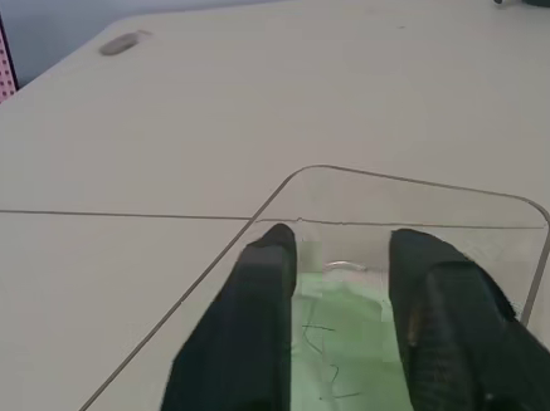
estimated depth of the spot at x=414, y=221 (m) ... 0.233
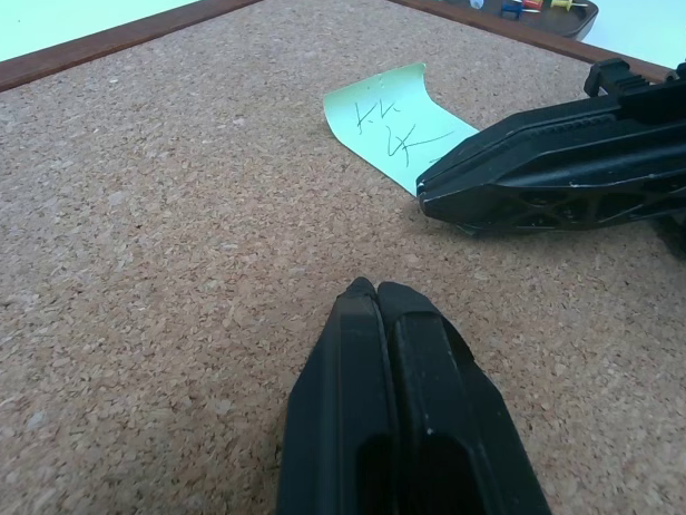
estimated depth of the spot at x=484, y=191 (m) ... 0.110
